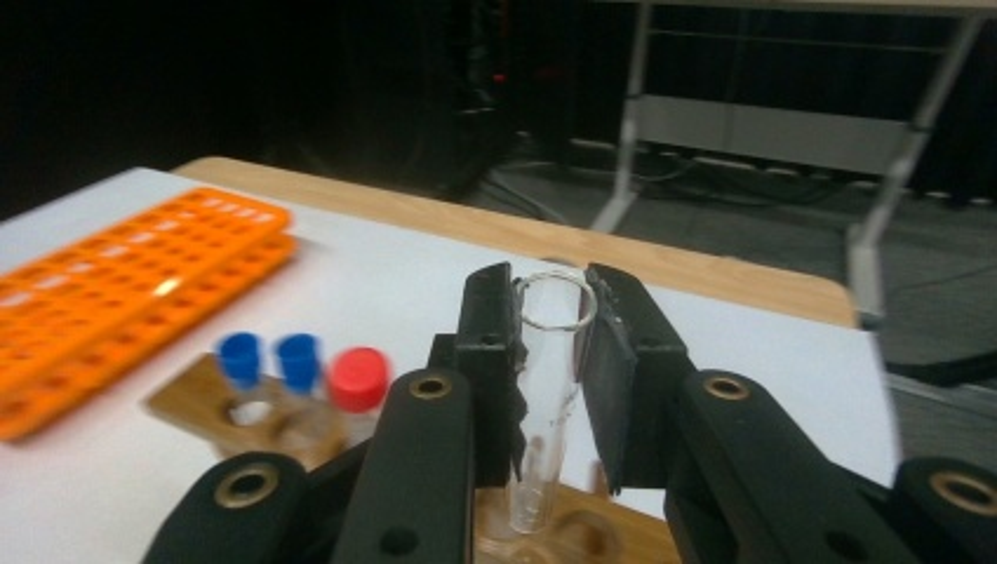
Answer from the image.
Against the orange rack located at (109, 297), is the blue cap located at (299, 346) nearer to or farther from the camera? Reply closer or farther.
closer
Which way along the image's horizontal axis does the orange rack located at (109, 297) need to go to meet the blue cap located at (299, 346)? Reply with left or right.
right
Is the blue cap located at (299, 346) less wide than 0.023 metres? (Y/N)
Y
